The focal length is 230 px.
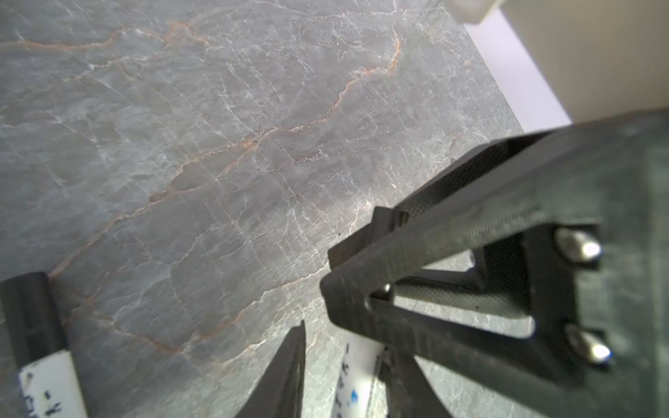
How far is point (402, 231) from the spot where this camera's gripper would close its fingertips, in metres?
0.056

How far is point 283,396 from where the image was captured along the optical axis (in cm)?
6.4

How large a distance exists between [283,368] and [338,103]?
211mm

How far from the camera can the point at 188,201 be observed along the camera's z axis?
14.6 centimetres

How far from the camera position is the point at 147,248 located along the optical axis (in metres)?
0.130

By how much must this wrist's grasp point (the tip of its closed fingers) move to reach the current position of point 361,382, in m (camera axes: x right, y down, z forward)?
(0.008, 0.005, -0.015)

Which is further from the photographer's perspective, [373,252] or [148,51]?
[148,51]

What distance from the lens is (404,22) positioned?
0.334m

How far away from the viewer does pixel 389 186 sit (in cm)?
22.5

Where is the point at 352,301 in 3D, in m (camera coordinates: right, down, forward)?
(0.004, 0.027, 0.072)

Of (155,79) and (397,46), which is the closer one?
(155,79)

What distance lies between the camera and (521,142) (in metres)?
0.083

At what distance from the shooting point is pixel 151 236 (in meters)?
0.132

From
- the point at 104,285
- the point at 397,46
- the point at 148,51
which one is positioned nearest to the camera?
the point at 104,285

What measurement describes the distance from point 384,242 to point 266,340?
11.5cm

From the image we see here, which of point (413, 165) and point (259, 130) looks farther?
point (413, 165)

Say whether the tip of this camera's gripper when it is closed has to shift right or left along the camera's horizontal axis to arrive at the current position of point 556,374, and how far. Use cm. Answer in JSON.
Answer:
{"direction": "right", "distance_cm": 5.0}

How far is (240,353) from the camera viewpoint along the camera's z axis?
134 mm

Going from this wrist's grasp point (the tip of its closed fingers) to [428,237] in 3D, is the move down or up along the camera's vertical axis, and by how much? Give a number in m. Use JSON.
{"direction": "up", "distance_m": 0.043}

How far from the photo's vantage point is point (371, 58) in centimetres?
27.3

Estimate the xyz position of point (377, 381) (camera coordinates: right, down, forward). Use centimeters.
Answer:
(1.3, 5.5, 7.9)

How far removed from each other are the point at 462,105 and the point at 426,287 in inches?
12.95

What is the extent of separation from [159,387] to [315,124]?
0.620 feet

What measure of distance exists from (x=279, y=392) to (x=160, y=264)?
0.108 metres

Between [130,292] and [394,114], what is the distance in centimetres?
25.9

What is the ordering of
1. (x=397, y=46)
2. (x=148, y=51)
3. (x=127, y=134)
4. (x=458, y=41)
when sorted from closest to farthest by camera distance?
(x=127, y=134) → (x=148, y=51) → (x=397, y=46) → (x=458, y=41)

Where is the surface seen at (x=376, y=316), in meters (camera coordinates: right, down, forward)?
(0.011, 0.030, 0.069)
